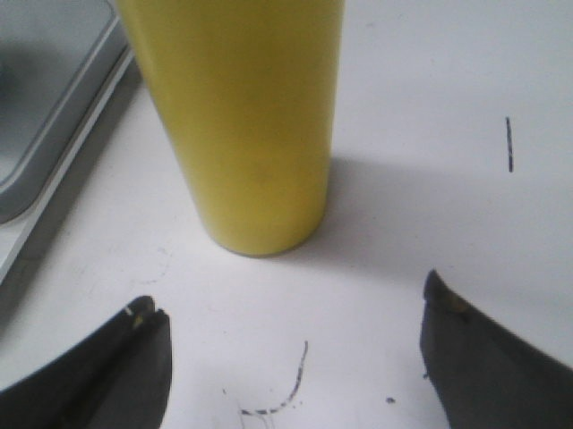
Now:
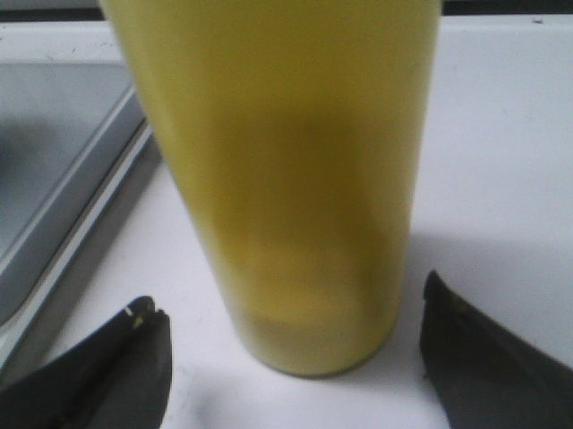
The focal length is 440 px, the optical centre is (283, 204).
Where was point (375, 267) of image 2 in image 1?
[299, 180]
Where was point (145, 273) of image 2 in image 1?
[130, 182]
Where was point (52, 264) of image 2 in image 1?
[56, 171]
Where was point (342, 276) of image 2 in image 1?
[275, 185]
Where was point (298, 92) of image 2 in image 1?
[243, 69]
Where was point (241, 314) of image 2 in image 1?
[207, 210]
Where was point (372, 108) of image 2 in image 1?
[290, 79]
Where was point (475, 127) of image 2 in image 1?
[406, 72]
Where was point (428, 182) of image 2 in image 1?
[360, 118]
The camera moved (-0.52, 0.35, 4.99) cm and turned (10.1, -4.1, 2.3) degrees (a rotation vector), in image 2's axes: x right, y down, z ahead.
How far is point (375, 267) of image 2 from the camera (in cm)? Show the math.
In image 1: (299, 180)
Lens distortion: small
Without the rotation = (299, 180) rotated by (-10.1, 4.1, -2.3) degrees = (332, 257)
Disparity in x = 332 - 375 = -43 px
Pixels from centre = 332 - 283 = 49 px
Depth = (focal length * move right - pixels from centre * move ahead) / disparity = (440 * (-0.52) - 49 * 4.99) / (-43) = (-228.8 - 244.51) / (-43) = -473.31 / (-43) = 11.0 cm
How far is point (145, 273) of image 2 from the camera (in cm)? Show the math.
In image 1: (130, 182)
Lens distortion: small
Without the rotation = (130, 182) rotated by (-10.1, 4.1, -2.3) degrees = (164, 265)
Disparity in x = 164 - 145 = 19 px
Pixels from centre = 164 - 283 = -119 px
Depth = (focal length * move right - pixels from centre * move ahead) / disparity = (440 * (-0.52) - (-119) * 4.99) / 19 = (-228.8 - (-593.81)) / 19 = 365.01 / 19 = 19.2 cm
